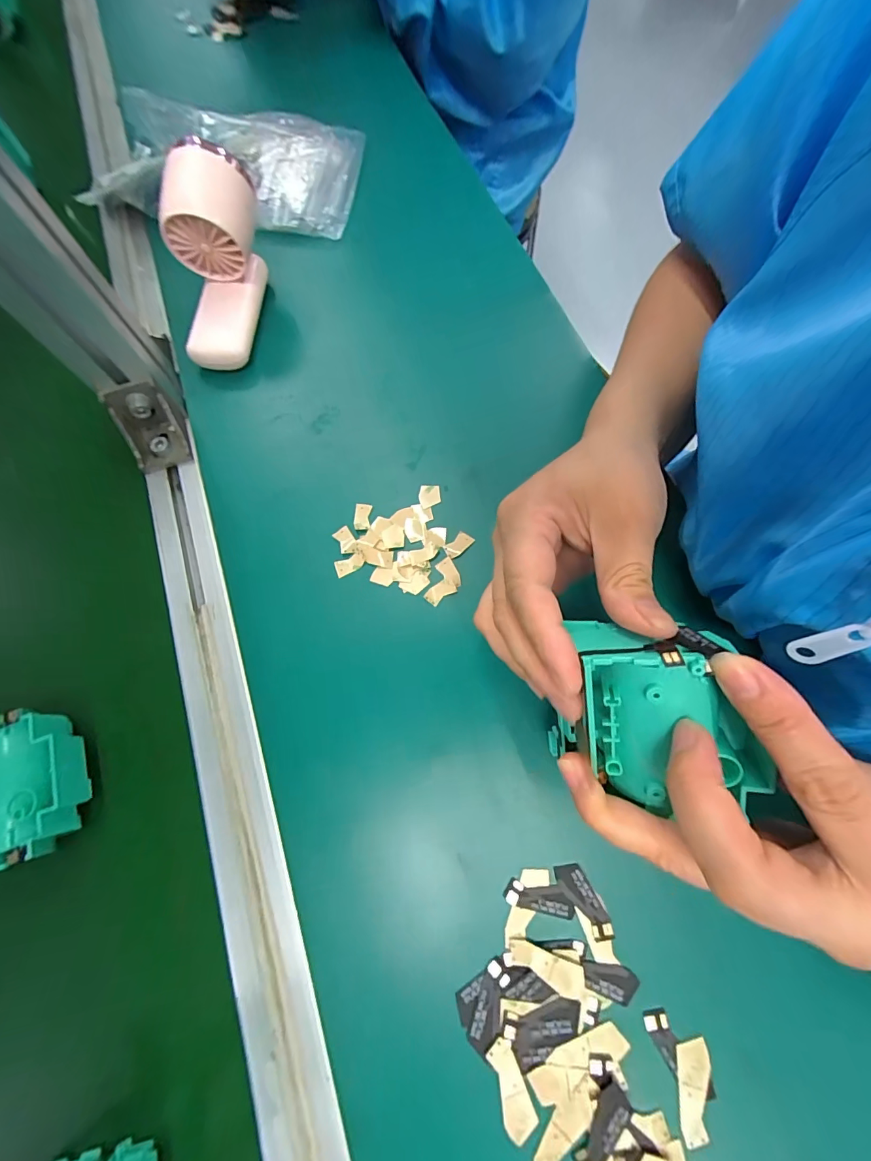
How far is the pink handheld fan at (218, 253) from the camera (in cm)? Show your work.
Edge pixels: (195, 136), (233, 371)
Actual size ≈ 17.4 cm
Apparent size = sqrt((233 - 195)^2 + (371 - 136)^2) = 238 px
Focal length ≈ 440 px
Depth = focal length * actual size / apparent size = 440 * 17.4 / 238 = 32.2 cm
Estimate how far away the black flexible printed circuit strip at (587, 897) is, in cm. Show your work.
Edge pixels: (562, 864), (613, 938)
Actual size ≈ 4.5 cm
Apparent size = sqrt((613 - 562)^2 + (938 - 864)^2) = 90 px
Depth = focal length * actual size / apparent size = 440 * 4.5 / 90 = 22.0 cm
